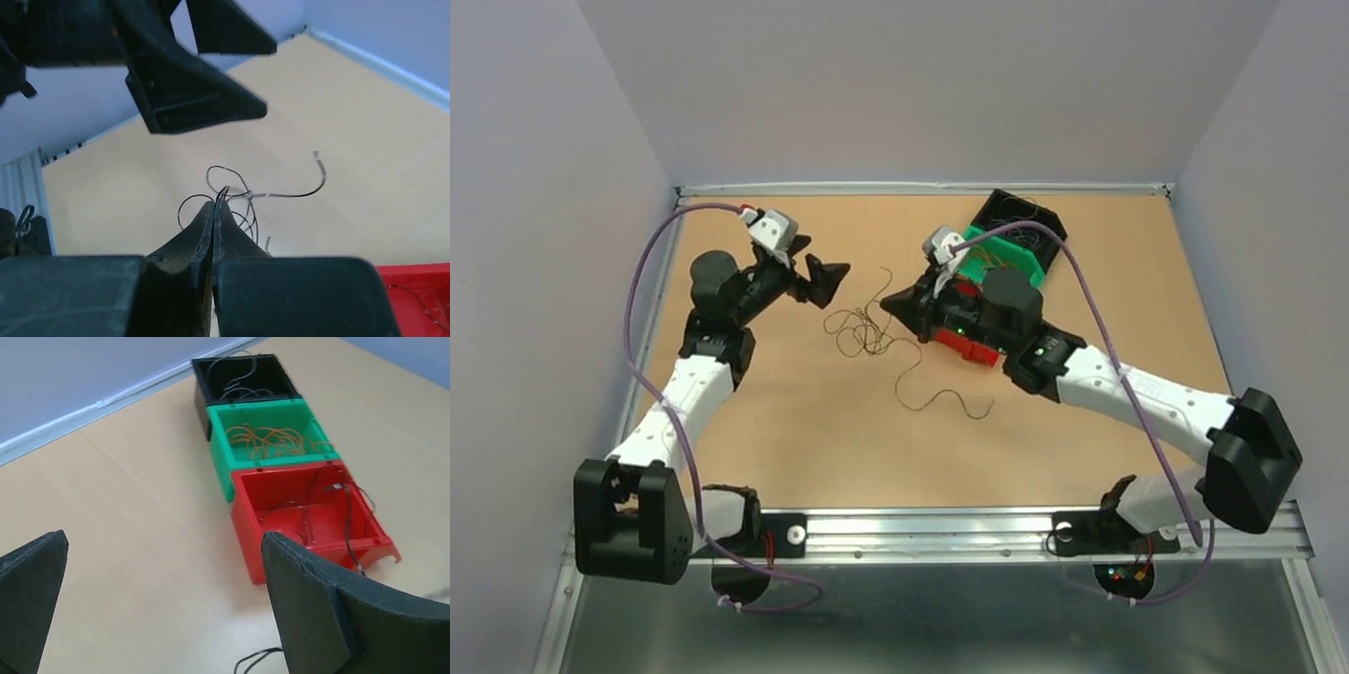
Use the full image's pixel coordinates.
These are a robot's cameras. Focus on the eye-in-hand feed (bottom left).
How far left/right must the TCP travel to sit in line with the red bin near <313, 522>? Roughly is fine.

right by 18 centimeters

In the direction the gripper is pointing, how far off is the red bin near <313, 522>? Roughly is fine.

~19 centimeters

